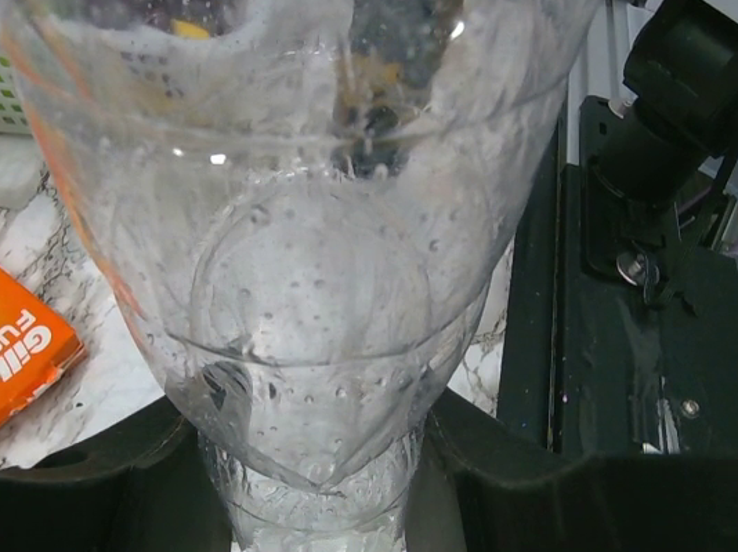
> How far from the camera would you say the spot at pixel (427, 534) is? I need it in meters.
0.09 m
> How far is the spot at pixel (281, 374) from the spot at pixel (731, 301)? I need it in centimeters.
41 cm
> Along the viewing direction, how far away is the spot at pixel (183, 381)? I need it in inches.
3 in
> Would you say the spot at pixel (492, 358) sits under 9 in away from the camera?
No
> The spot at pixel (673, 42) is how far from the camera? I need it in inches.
13 in
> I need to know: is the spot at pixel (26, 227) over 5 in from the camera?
Yes
